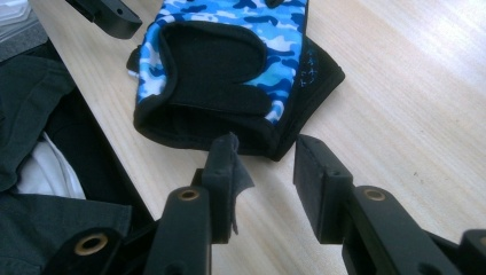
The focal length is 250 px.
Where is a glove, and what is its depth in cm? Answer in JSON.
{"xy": [235, 71], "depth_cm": 12.7}
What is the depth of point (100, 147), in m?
0.226
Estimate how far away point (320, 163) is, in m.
0.074
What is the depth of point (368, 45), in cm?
16.4
